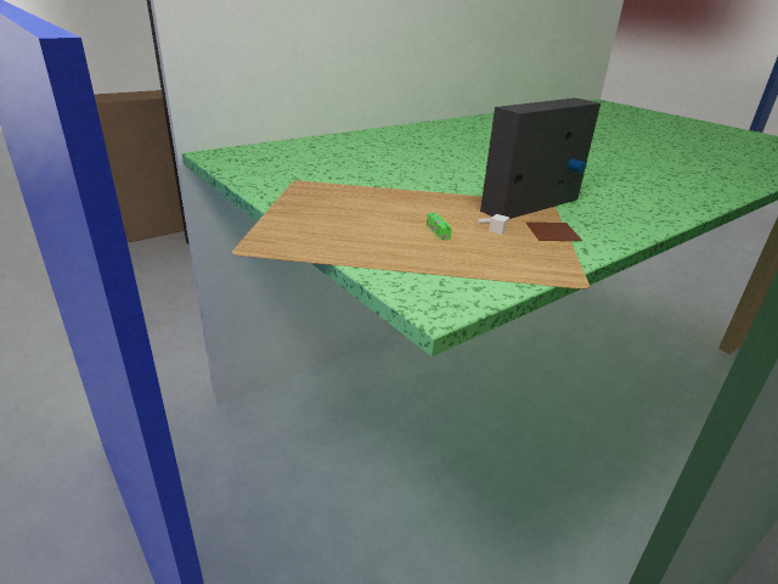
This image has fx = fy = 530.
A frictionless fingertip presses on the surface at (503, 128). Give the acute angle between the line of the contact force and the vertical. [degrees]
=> approximately 90 degrees
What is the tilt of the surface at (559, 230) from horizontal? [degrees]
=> approximately 0 degrees
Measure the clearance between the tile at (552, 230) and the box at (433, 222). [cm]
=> approximately 15cm
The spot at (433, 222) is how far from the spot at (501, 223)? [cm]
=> approximately 11cm
